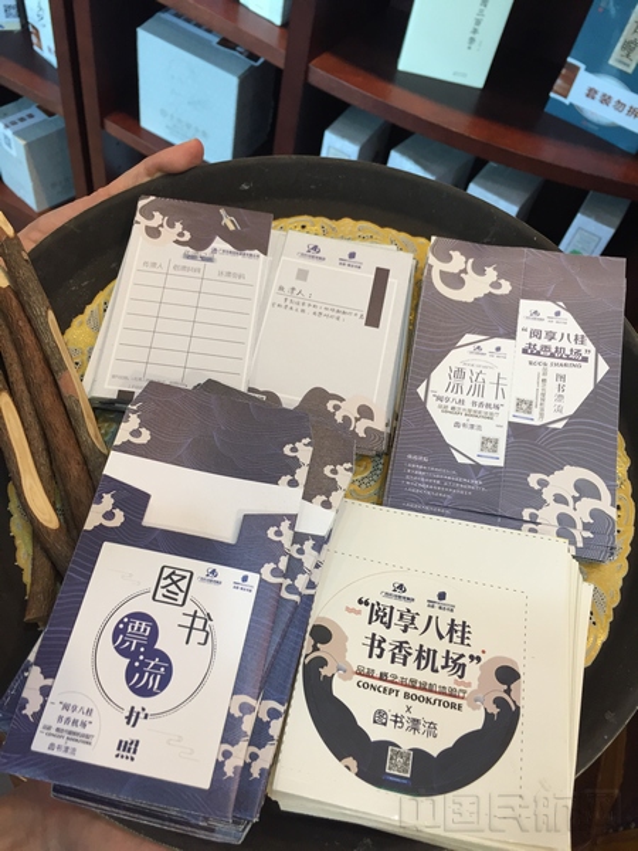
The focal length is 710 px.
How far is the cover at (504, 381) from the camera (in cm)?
44.6
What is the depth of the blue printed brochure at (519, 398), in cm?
44.6
